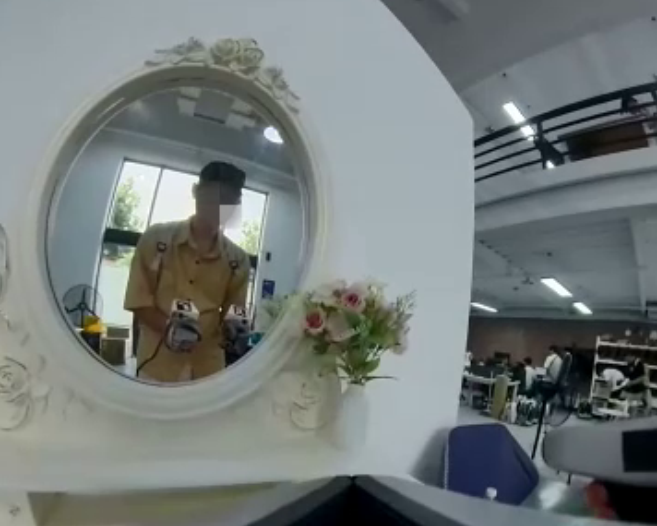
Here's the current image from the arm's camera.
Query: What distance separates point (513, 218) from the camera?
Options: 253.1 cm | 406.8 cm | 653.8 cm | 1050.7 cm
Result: 253.1 cm
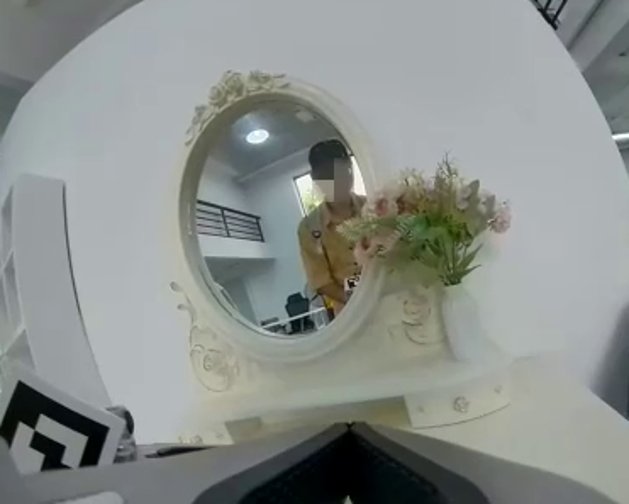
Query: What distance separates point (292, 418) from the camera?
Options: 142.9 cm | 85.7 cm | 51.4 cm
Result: 51.4 cm
